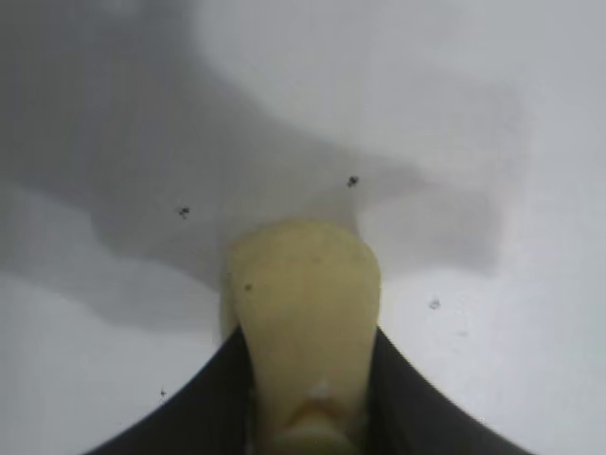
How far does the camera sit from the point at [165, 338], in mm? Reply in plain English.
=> It's about 140 millimeters away.
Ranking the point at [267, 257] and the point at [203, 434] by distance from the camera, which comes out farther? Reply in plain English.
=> The point at [267, 257] sits farther back.
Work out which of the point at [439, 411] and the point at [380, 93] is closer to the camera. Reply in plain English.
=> Looks like the point at [439, 411].
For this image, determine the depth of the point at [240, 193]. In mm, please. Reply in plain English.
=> Somewhere near 130 millimeters.
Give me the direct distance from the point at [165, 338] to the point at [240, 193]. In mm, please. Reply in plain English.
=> ~48 millimeters
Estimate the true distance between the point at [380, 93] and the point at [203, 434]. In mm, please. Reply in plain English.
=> They're about 91 millimeters apart.
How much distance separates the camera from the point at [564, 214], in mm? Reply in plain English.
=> 131 millimeters.
